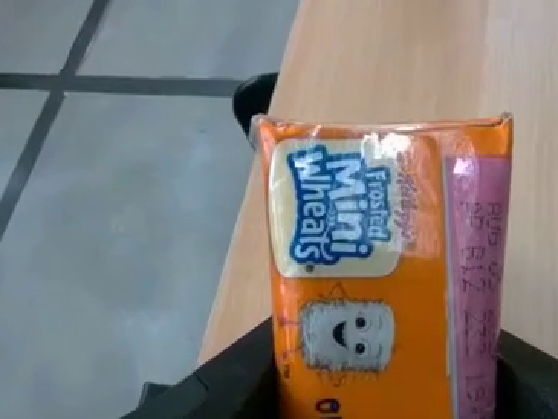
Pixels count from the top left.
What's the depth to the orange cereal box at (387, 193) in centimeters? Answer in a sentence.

The orange cereal box lies at roughly 7 cm from the camera.

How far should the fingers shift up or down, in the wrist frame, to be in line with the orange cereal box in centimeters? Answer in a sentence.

Measured in the wrist cam image, the orange cereal box's vertical distance from the end effector's aim line is 4 cm up.

